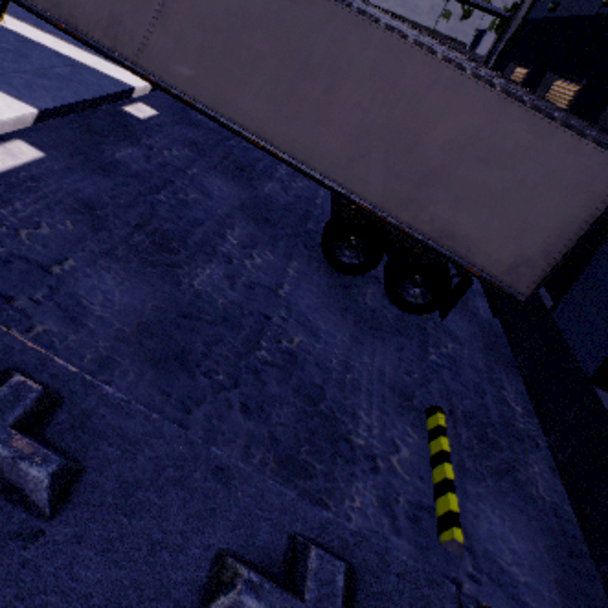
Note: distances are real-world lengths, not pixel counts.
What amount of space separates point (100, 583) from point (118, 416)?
54cm

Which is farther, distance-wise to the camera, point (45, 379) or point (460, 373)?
point (460, 373)

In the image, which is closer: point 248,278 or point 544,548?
point 544,548

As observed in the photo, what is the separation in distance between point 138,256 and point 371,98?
4.52 m

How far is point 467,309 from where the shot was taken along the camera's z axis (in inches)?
497

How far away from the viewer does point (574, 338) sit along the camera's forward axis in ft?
30.5

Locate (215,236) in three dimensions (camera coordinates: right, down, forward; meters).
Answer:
(-1.42, -1.10, 9.27)

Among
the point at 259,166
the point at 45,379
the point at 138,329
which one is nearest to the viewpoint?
the point at 45,379

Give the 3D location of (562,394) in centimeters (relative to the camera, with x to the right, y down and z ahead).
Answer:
(336, 109, 897)

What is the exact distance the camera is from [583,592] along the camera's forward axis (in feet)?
23.8

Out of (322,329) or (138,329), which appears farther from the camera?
(322,329)

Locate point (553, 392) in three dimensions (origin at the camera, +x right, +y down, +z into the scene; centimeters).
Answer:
(333, 110, 920)

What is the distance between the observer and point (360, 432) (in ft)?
23.8

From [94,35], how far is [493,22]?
213 feet

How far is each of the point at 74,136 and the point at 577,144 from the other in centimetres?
795

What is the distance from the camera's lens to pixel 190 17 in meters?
8.94

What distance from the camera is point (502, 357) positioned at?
11476 millimetres

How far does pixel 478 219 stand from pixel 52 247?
6.62 m

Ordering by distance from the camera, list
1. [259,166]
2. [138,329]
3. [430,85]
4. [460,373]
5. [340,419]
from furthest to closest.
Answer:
[259,166], [460,373], [430,85], [340,419], [138,329]

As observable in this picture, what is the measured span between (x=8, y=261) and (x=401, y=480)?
486cm

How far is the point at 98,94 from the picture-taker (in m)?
10.2

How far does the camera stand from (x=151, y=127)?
11.8 meters

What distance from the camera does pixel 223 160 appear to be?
12.4 m
